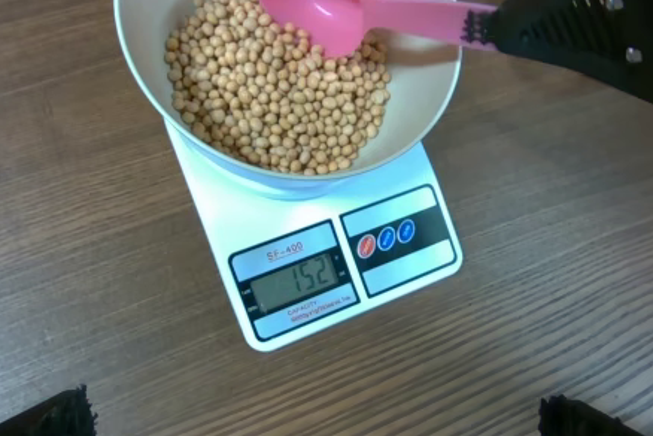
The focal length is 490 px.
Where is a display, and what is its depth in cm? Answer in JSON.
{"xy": [309, 276], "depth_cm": 29.9}
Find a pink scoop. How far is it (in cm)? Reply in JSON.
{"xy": [339, 8], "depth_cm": 26.9}
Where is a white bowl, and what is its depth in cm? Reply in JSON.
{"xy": [151, 0], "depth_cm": 24.4}
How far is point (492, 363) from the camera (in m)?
0.331
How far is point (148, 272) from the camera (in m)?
0.295
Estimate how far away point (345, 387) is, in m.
0.308
